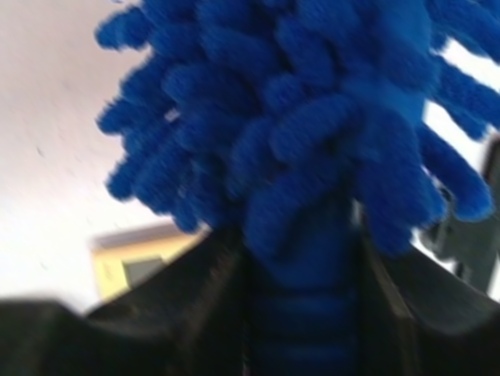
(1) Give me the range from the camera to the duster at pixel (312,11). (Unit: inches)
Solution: 3.8 inches
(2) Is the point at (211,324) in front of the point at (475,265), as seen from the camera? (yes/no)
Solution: yes
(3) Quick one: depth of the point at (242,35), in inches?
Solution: 4.1 inches
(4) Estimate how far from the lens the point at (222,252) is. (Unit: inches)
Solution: 4.2 inches
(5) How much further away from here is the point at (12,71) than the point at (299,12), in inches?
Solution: 8.9 inches
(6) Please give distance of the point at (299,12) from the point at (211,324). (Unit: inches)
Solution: 2.2 inches
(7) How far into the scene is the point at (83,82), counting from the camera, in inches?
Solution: 12.5 inches
